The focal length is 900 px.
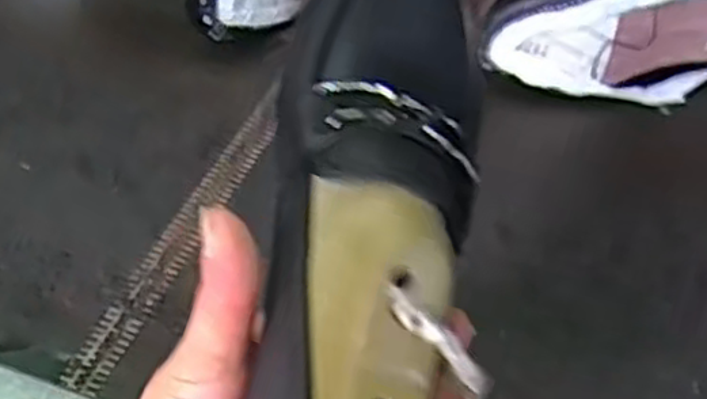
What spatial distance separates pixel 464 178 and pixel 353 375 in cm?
9.8

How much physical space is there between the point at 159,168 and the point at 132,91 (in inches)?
3.75

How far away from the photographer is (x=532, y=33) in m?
0.69

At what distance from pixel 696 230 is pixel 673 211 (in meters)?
0.02

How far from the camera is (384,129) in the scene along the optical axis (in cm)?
32.5

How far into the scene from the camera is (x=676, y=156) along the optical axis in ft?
2.22

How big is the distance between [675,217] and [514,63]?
0.546 ft

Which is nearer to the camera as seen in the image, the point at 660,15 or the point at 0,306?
the point at 0,306

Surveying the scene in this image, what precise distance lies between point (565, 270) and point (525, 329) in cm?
5.8

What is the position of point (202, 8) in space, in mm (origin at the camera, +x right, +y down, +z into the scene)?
(-118, -147, 710)

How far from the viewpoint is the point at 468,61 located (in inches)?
14.66

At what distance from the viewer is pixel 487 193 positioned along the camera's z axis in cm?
62.1

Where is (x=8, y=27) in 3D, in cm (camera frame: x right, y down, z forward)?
(-30.0, -14.9, 77.9)

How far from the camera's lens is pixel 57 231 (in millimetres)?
599

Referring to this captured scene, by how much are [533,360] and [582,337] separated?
1.46 inches

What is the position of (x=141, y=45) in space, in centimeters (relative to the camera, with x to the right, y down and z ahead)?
(-18.0, -12.9, 76.4)

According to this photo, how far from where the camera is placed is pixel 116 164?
2.128 feet

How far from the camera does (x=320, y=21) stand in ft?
1.17

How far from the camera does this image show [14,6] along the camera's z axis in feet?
2.67

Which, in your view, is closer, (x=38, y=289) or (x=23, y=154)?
(x=38, y=289)
